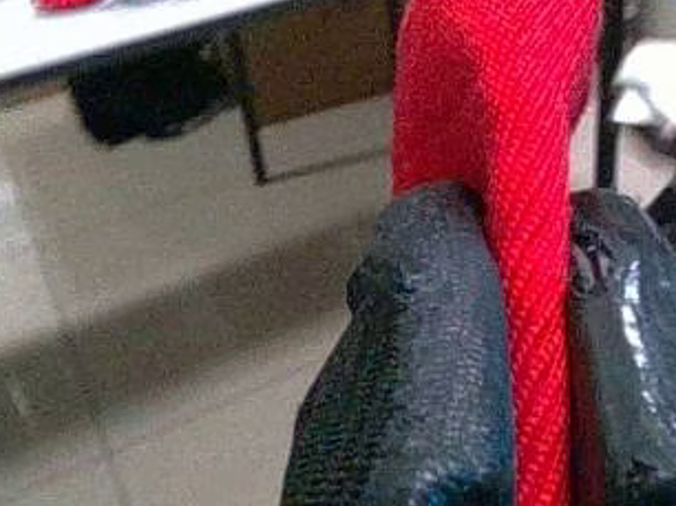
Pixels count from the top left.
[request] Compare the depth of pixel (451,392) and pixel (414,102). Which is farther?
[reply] pixel (414,102)
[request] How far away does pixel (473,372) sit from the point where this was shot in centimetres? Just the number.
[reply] 6.2
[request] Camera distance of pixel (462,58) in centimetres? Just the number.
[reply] 8.2
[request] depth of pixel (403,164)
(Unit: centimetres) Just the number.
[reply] 10.1
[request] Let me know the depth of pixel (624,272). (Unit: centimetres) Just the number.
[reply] 7.1
